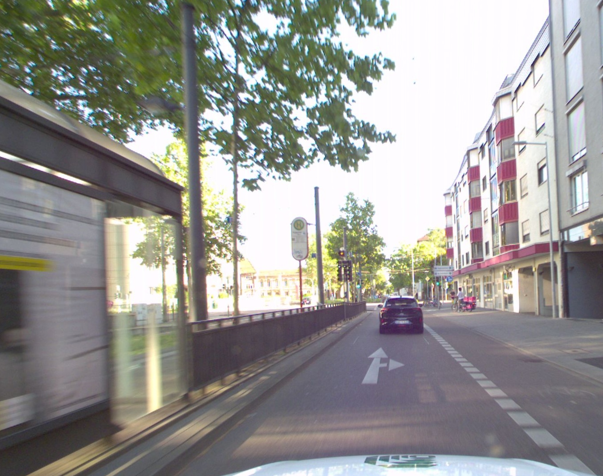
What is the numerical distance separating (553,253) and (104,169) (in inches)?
835

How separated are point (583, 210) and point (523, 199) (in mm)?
8341

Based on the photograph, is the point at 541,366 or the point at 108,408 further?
the point at 541,366

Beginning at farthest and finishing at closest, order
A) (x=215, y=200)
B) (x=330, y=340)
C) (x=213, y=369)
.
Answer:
(x=215, y=200) → (x=330, y=340) → (x=213, y=369)

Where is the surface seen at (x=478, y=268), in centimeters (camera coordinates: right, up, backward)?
(1450, -231, -3334)

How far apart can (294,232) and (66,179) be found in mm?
10442

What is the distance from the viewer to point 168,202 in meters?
5.48

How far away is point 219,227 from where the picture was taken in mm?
37793

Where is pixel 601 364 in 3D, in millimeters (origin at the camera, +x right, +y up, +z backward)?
(5862, -2408, -7306)

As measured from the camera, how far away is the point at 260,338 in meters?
8.26

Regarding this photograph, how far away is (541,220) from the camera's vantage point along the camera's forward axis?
22.1 meters

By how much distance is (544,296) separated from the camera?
25.8 metres

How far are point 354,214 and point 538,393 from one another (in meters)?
29.4

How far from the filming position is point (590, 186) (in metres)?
16.3

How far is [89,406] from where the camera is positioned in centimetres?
382

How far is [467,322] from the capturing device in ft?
66.5

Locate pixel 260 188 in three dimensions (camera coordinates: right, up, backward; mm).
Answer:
(-729, 956, -9325)

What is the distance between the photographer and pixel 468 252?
144ft

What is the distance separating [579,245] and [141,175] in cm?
2029

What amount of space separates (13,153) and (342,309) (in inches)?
683

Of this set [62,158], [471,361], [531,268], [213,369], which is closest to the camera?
[62,158]

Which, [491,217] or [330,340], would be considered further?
[491,217]

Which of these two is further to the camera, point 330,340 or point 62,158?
point 330,340
